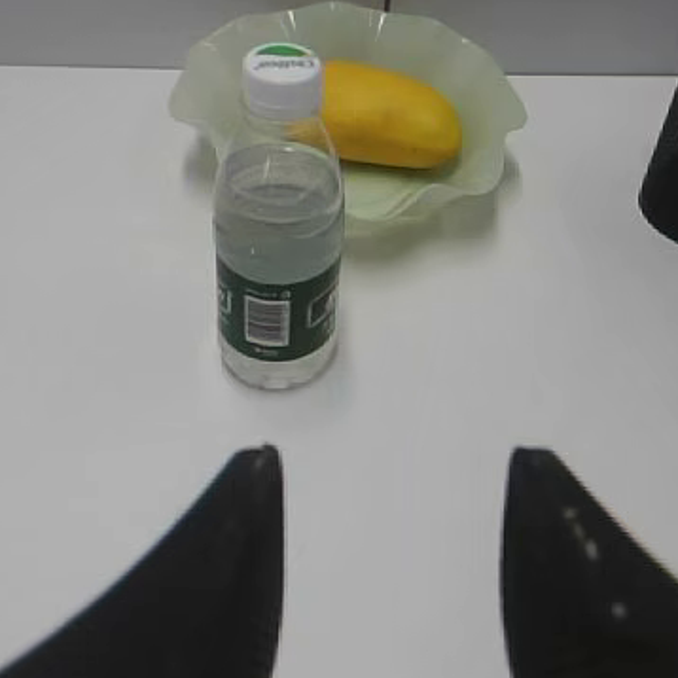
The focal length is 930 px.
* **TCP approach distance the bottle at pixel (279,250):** 27.9 cm
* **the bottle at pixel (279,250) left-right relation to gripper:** Left
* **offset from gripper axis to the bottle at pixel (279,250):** Left: 4.5 cm and down: 6.8 cm
